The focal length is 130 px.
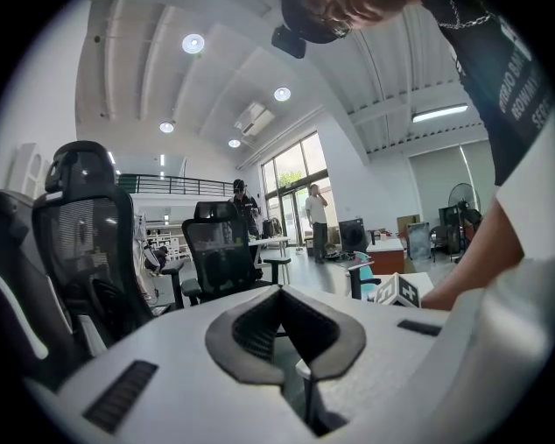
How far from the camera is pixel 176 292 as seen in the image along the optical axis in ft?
1.706

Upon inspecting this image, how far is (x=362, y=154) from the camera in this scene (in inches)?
108.30

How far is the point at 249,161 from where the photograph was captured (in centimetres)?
643.8

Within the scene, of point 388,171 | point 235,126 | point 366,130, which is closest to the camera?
point 366,130

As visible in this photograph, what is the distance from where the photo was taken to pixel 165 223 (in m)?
4.782

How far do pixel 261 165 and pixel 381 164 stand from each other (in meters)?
5.307

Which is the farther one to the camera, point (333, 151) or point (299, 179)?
point (299, 179)

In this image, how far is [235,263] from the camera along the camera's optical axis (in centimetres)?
101.7

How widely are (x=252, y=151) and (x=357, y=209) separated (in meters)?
5.447

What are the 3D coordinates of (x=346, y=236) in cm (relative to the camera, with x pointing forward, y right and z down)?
(328.1, 182.4, 37.5)

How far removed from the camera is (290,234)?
227.13 inches

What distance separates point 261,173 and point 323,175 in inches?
130.96

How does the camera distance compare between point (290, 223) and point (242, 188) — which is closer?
point (242, 188)

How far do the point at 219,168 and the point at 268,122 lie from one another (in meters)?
3.311

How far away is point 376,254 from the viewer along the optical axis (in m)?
1.315

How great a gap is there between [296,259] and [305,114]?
5026 millimetres

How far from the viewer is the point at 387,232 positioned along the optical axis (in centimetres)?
274.3

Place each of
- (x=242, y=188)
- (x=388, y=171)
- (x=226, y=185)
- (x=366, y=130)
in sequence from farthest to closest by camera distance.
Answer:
(x=226, y=185) → (x=388, y=171) → (x=366, y=130) → (x=242, y=188)

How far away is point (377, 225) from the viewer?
3.252 m

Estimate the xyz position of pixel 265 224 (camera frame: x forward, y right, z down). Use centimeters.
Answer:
(599.1, -53.8, 11.9)

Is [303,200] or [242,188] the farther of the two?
[303,200]

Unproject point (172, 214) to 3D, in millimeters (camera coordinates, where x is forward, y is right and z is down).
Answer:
(5261, -4947, -361)

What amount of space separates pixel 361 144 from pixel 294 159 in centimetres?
334.1
